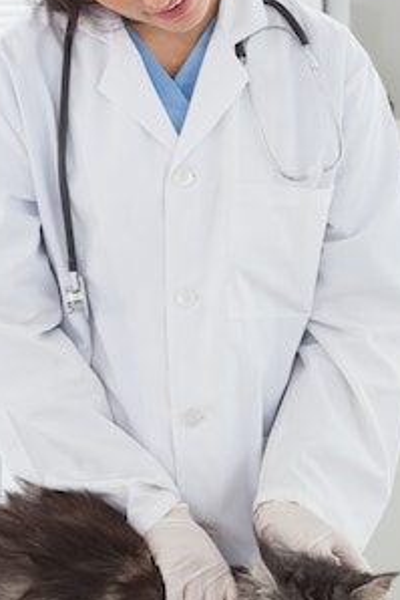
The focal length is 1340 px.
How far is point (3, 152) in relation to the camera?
157 centimetres

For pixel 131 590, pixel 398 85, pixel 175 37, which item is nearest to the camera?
pixel 131 590

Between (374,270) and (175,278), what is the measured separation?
252 mm

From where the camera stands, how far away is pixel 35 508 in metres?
1.46

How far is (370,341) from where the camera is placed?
1.63m

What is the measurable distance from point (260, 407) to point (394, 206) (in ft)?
0.98

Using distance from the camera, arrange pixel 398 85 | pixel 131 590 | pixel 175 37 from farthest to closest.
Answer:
pixel 398 85 → pixel 175 37 → pixel 131 590

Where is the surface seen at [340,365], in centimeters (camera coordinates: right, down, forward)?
(17, 8, 161)

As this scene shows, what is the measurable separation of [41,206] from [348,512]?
1.68 feet

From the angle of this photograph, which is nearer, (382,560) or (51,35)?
(51,35)

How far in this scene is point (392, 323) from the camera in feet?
5.42

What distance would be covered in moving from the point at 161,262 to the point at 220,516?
318mm

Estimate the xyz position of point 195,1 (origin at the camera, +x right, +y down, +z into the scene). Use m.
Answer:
(0.00, -0.33, 1.50)

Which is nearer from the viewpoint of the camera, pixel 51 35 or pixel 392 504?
pixel 51 35

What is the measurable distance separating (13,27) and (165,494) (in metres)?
0.59

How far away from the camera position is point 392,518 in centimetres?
332

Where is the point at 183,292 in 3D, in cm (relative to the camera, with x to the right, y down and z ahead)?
(-2, -1, 157)

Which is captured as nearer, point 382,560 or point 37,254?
point 37,254

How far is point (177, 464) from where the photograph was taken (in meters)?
1.61

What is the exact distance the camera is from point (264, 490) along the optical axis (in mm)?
1521

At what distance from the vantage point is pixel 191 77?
1.61 m

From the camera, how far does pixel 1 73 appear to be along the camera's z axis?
1.57 meters

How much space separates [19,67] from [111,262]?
0.83ft
